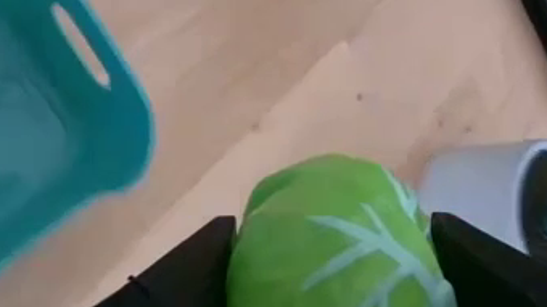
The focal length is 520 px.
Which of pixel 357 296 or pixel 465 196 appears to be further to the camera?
pixel 465 196

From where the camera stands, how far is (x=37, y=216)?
212 millimetres

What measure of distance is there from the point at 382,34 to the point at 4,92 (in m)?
0.238

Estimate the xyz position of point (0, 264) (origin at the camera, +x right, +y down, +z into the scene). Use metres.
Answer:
(-0.097, 0.040, 0.187)

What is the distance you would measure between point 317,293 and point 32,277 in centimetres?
18.2

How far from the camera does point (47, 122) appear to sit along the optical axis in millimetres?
224

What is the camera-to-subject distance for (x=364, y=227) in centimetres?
8.2

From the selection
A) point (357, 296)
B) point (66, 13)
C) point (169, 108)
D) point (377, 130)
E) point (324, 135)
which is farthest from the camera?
point (377, 130)

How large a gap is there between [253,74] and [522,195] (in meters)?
0.180

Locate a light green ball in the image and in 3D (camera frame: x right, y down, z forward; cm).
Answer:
(345, 298), at (1.0, 2.1, 7.6)

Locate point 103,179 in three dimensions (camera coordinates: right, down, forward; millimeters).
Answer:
(-67, 10, 207)

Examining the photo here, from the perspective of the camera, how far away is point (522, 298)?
69 millimetres

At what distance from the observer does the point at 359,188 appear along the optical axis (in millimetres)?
91

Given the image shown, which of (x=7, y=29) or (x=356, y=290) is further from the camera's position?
(x=7, y=29)

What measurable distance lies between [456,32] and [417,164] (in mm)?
116

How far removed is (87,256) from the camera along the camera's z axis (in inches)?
9.19

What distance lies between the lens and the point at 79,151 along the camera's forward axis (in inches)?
9.03

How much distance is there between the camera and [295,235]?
0.272 ft
